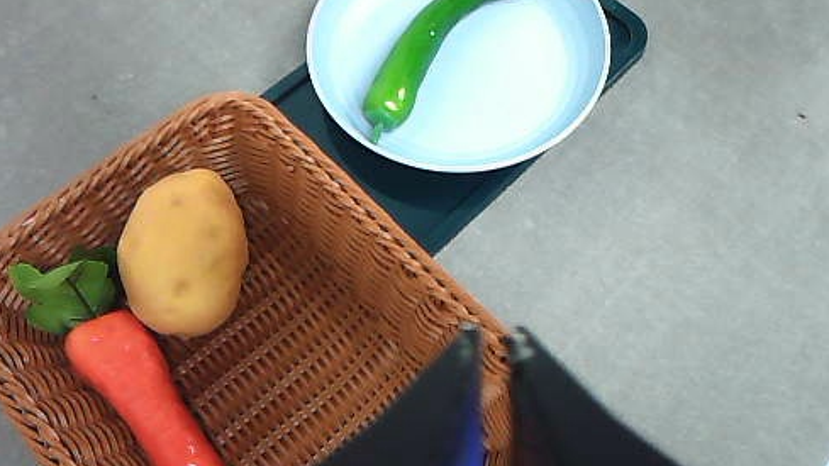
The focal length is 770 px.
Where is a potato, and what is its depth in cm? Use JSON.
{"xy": [183, 251], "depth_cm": 39.3}
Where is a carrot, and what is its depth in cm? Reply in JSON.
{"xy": [144, 392], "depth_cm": 38.4}
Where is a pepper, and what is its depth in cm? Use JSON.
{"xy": [424, 48], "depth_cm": 51.1}
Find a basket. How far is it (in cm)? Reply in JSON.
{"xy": [348, 332], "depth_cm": 43.4}
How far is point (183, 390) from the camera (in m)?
0.414
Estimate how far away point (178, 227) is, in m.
0.397
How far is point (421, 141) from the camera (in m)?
0.502
